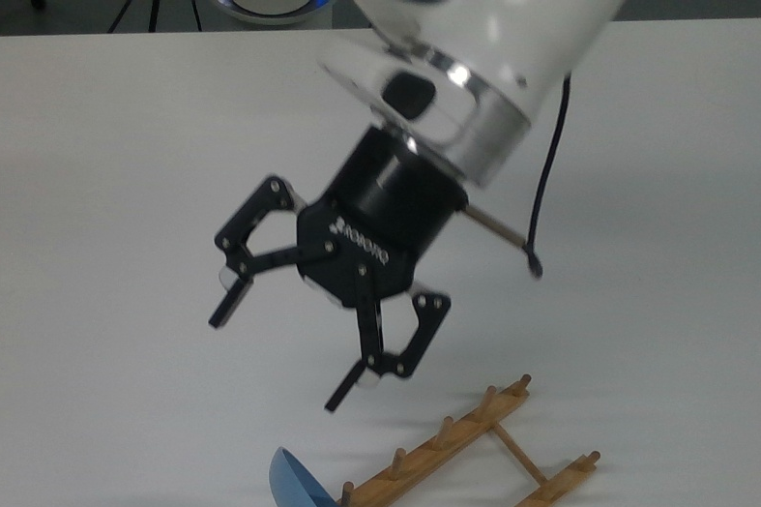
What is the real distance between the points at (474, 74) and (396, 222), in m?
0.09
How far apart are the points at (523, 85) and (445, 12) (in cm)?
6.3
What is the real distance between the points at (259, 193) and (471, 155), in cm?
13.1
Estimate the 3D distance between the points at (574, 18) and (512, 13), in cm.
3.6
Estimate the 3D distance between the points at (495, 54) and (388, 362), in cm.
19.0
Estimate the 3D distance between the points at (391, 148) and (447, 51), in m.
0.06
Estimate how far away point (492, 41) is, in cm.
48.3
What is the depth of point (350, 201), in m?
0.51
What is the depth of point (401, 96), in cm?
46.6
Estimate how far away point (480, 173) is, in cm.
50.9
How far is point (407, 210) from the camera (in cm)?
50.2
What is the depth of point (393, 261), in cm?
52.8
